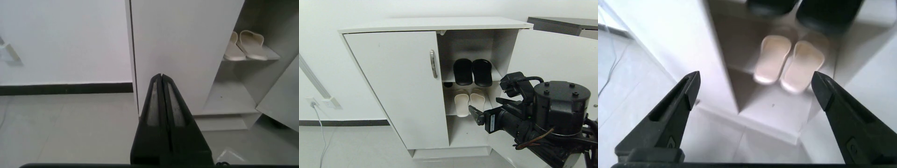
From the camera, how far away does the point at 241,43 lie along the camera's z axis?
0.525 meters

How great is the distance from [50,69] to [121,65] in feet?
1.110

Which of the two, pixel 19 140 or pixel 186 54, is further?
pixel 19 140

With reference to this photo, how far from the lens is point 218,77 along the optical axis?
0.722 meters

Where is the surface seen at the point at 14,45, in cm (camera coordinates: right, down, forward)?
(-56.6, -17.0, 64.1)

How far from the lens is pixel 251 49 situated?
1.649ft

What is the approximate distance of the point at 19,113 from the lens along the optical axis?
29.39 inches

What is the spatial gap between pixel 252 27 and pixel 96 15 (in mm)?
620

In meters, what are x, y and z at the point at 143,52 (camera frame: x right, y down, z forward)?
(-0.014, -0.084, 0.377)

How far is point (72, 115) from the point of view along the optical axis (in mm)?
732

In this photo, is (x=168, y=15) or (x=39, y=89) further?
(x=39, y=89)

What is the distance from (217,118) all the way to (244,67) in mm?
260

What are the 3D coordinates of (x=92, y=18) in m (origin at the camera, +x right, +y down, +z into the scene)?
(-0.214, -0.259, 0.577)

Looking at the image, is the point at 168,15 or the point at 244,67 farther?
the point at 244,67

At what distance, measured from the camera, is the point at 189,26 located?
13.58 inches

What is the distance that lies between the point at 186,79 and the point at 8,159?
0.743 meters

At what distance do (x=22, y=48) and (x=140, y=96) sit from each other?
57.6 cm

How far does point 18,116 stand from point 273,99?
3.558 ft

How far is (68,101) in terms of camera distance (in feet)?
2.594

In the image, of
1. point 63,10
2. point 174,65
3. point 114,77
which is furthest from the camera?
point 114,77

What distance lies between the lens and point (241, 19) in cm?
59.9

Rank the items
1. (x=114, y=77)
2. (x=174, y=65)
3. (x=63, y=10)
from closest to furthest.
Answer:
(x=174, y=65)
(x=63, y=10)
(x=114, y=77)

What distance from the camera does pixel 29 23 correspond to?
0.584 meters
